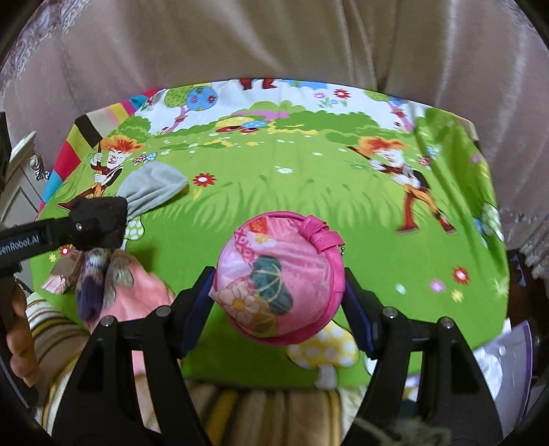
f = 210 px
The estimated depth of the round pink pouch at x=278, y=274 from the camera is 9.7cm.
distance from the grey cloth at x=151, y=189 to the round pink pouch at x=278, y=274 is roughly 26.2cm
The scene depth at the grey cloth at x=151, y=189 is 27.1cm.
Judging by eye, the spot at pixel x=378, y=253 is 22.2cm from the camera.
In camera coordinates, the spot at pixel x=405, y=107 has a depth of 44.5cm.
In this image, the depth of the spot at pixel x=243, y=48 is roughly 40.7cm.
